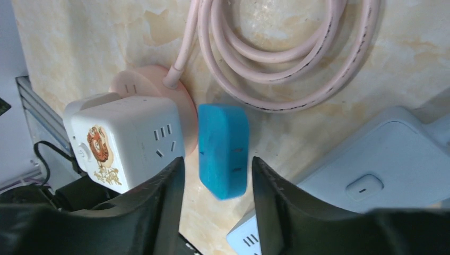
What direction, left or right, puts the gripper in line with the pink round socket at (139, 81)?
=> left
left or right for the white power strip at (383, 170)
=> right
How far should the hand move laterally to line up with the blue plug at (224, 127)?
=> 0.3 centimeters right
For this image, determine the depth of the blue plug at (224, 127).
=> 14.8 centimeters
